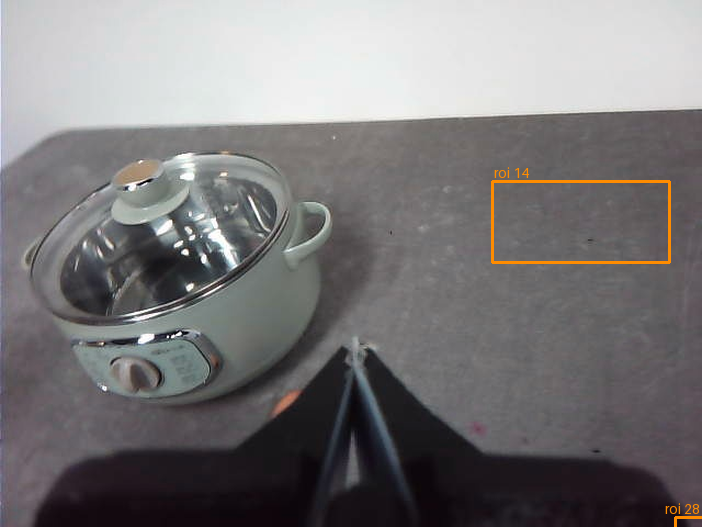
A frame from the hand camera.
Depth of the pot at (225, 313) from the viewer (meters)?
Approximately 0.396 m.
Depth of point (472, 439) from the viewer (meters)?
Approximately 0.400 m.
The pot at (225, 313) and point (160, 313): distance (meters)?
Approximately 0.048 m.
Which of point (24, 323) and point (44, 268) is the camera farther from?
Point (24, 323).
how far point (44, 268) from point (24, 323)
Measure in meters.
Approximately 0.204 m.
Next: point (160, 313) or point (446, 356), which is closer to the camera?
Point (160, 313).
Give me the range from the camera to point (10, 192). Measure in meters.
Approximately 0.844 m.
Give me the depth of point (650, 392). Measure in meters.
Approximately 0.401 m.
